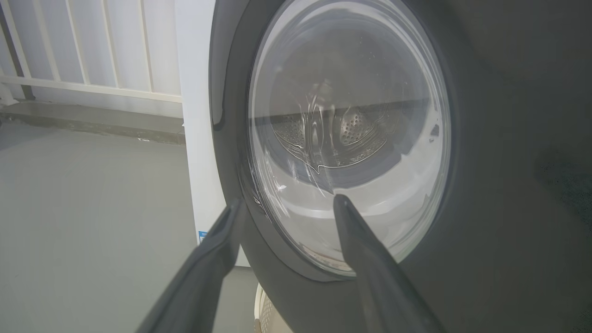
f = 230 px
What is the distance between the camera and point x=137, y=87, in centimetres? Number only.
106.7
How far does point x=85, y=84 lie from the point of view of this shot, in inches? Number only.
41.1
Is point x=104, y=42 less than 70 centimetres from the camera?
No
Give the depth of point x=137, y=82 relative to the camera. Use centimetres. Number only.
105.3
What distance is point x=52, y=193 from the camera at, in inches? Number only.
29.0
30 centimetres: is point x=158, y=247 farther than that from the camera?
Yes
